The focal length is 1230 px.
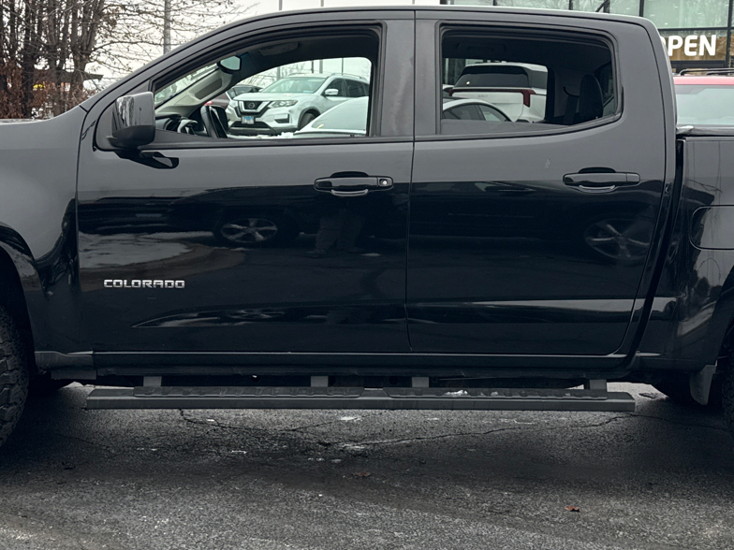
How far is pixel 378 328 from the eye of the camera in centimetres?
470

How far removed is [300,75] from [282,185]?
2.25ft

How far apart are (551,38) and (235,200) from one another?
142cm

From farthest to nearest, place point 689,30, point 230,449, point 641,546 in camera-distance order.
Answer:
point 689,30, point 230,449, point 641,546

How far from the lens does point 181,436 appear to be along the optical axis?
18.7ft

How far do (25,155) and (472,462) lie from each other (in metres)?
2.25

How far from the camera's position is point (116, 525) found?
4.45 metres

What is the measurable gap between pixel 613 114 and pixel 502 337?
38.0 inches

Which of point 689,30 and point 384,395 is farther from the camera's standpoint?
point 689,30

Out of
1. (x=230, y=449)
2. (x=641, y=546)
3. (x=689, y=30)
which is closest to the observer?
(x=641, y=546)

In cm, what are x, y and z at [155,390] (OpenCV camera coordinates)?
(-80, 44, 477)

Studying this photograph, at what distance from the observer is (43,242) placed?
464 cm

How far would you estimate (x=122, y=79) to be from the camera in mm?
4831

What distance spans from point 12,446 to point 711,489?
297 cm

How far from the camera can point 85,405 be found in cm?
472

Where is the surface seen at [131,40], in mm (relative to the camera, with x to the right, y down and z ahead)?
(-3928, -3917, 20521)

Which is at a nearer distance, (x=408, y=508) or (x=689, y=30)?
(x=408, y=508)

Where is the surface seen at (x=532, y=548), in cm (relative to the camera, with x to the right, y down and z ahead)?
(57, 93, 425)

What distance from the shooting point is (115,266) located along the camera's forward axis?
15.3 feet

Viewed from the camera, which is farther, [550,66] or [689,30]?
[689,30]

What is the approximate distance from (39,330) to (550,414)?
9.07 feet

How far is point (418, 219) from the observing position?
4.62 metres

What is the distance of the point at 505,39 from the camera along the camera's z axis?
4.87 metres
